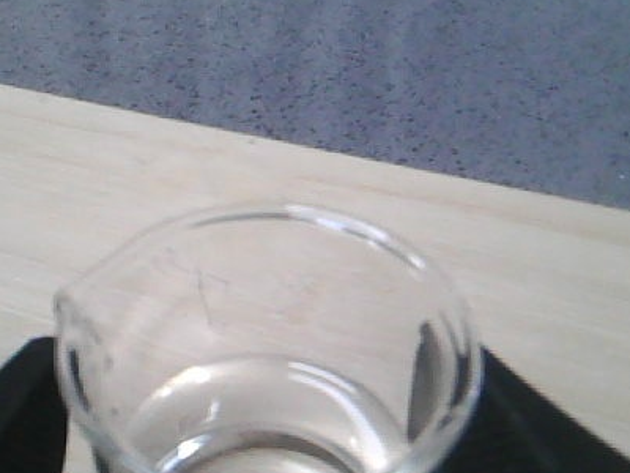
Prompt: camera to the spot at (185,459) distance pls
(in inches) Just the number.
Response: 5.0

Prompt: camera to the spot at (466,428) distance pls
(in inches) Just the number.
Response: 4.0

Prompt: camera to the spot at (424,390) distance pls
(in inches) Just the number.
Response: 4.6

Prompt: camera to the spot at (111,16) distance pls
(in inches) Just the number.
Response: 14.2

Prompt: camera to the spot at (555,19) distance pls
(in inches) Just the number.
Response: 14.9

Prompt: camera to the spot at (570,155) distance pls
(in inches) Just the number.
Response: 10.9

